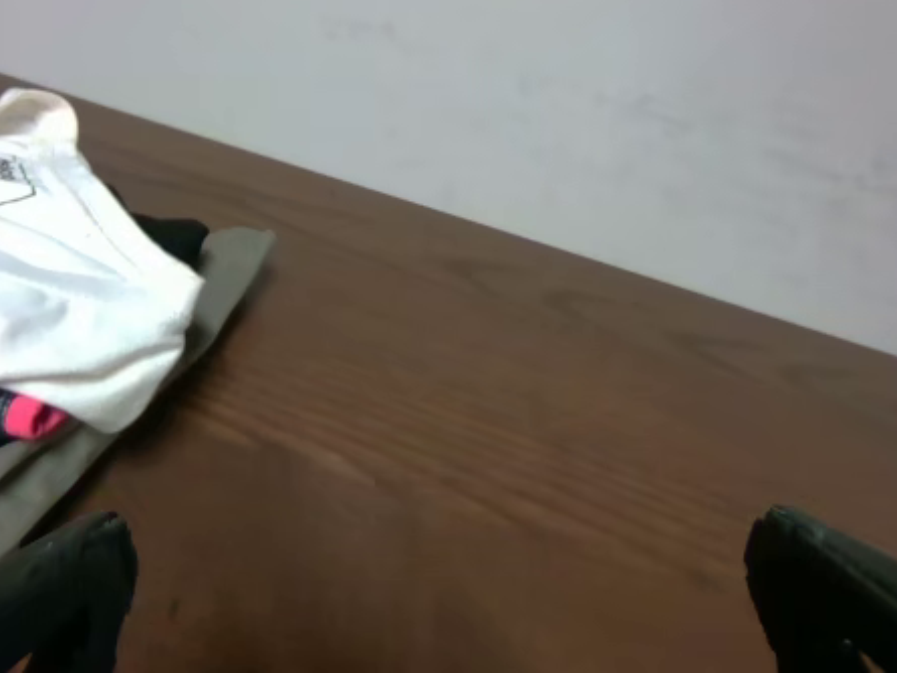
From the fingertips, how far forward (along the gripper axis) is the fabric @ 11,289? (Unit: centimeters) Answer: 14.4 cm.
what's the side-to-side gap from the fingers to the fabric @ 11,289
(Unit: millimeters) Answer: Left: 157 mm.
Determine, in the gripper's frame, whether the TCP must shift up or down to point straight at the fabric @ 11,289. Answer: Down.
